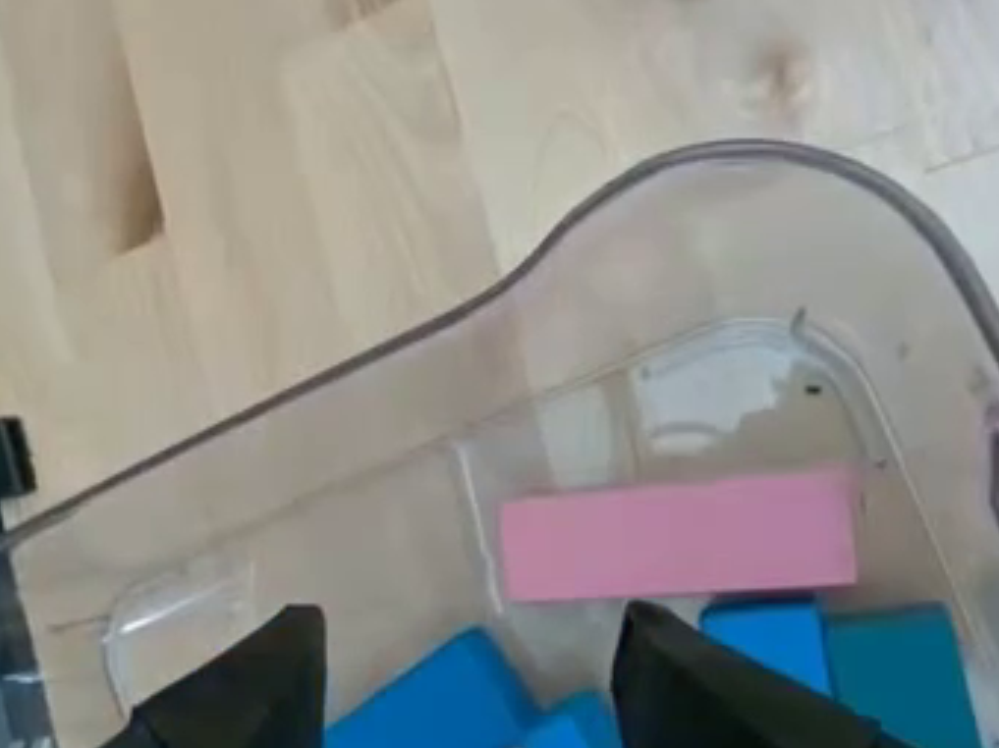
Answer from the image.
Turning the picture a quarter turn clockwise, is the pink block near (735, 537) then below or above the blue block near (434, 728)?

below

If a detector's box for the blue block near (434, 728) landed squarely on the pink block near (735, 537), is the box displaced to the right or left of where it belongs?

right

